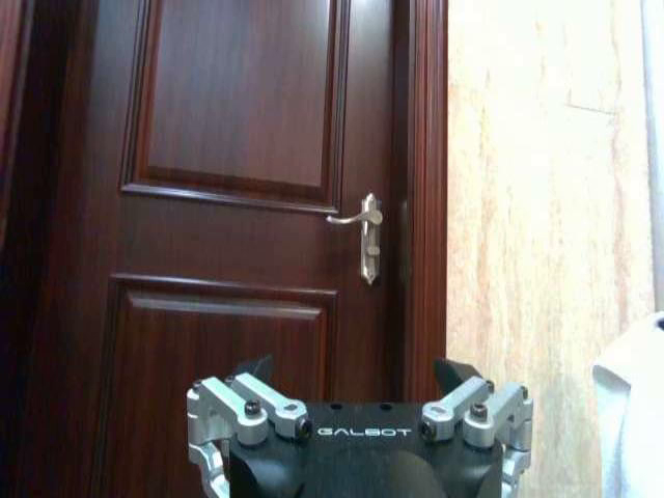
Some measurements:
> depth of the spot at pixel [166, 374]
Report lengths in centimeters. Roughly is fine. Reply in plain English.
The spot at pixel [166, 374] lies at roughly 65 centimeters from the camera.
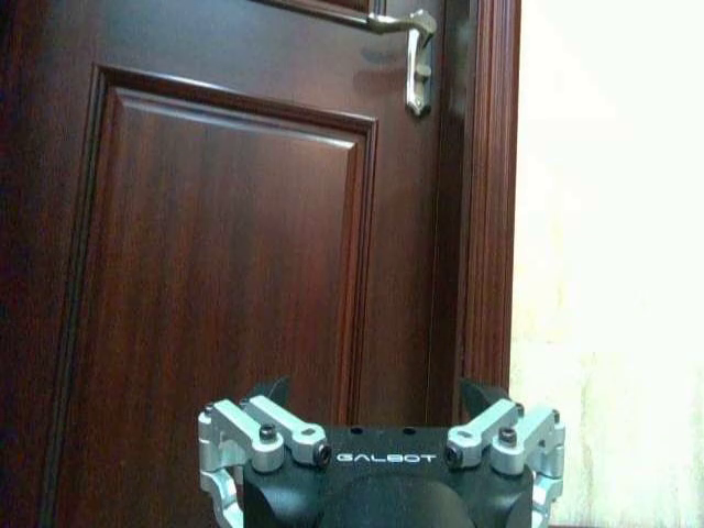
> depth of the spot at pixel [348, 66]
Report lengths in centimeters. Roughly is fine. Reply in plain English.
The spot at pixel [348, 66] lies at roughly 61 centimeters from the camera.
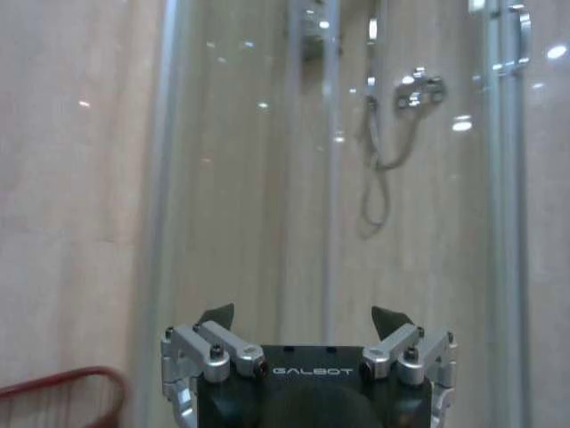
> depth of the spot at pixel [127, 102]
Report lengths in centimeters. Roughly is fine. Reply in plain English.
The spot at pixel [127, 102] lies at roughly 72 centimeters from the camera.
